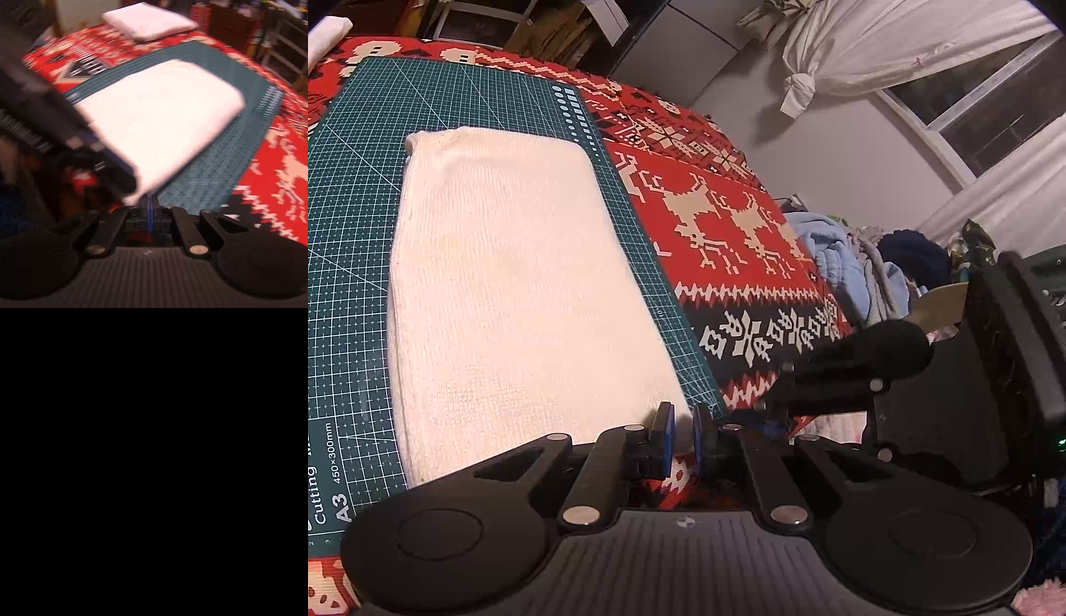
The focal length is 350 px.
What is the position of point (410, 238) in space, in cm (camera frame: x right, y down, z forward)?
(-12.4, -4.1, 11.7)

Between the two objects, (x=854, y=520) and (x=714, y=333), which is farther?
(x=714, y=333)

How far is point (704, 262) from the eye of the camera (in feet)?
1.08

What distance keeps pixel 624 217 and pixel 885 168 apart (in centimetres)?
126.0

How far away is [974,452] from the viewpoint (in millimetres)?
103

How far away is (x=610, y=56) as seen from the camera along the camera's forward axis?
124.0cm

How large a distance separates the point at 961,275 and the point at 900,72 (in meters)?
0.86

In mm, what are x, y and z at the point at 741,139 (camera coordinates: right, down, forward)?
(269, -933, 1527)

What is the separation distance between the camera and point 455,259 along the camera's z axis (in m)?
0.13

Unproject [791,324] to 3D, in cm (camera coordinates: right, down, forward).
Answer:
(11.4, -0.7, 37.6)

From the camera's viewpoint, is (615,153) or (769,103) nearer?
(615,153)

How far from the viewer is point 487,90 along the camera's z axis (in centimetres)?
25.8

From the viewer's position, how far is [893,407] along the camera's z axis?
0.14 m

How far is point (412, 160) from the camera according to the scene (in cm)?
12.9

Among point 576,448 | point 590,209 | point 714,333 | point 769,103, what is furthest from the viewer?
point 769,103

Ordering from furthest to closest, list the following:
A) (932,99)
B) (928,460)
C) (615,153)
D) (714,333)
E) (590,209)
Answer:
(932,99)
(615,153)
(714,333)
(590,209)
(928,460)

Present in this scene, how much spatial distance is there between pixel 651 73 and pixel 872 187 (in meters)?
1.15

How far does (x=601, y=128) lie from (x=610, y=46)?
4.610 ft

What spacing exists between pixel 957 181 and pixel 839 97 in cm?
60.3

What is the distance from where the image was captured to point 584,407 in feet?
0.49

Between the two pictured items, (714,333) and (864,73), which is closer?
(714,333)

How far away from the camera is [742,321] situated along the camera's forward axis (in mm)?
320

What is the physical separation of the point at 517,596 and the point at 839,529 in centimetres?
5.6
